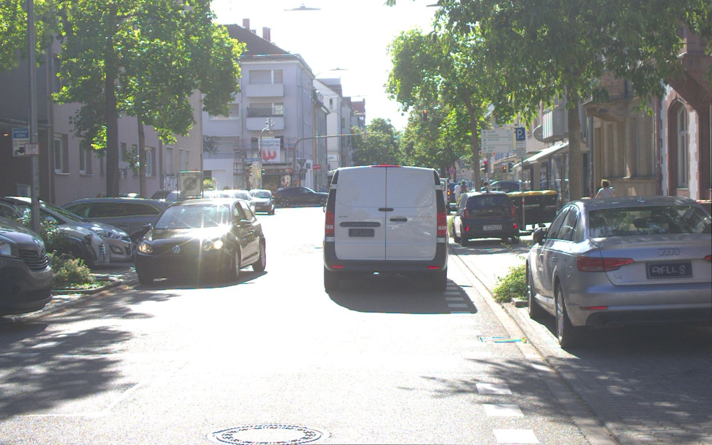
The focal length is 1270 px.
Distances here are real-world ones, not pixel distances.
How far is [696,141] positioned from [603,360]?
912 inches

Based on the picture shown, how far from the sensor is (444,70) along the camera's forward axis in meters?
42.2

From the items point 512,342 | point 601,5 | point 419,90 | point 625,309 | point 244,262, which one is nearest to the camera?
point 625,309

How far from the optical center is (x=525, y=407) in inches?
359

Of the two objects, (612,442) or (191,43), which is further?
(191,43)

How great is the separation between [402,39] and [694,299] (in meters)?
31.4

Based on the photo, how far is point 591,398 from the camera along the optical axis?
31.3 feet

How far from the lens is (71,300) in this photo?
1829 cm

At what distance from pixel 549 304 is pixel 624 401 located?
539cm

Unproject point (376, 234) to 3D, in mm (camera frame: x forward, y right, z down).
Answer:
(18273, 333, 242)

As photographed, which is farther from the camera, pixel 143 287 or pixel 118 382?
pixel 143 287

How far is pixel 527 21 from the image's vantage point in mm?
16582

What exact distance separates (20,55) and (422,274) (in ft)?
30.0

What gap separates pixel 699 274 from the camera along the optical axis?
11473 millimetres

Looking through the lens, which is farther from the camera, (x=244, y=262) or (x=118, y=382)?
(x=244, y=262)

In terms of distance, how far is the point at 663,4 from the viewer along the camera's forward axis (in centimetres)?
1494

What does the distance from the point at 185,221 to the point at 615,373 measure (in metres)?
14.2

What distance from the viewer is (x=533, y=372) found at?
11.0 meters

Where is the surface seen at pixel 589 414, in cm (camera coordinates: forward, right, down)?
(903, 168, 138)

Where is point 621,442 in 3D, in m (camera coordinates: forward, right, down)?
(7.97, 1.68, 1.40)

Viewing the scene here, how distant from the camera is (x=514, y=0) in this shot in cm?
1870

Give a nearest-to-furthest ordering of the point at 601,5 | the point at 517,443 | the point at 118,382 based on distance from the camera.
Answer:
the point at 517,443, the point at 118,382, the point at 601,5

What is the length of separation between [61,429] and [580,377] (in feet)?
14.5
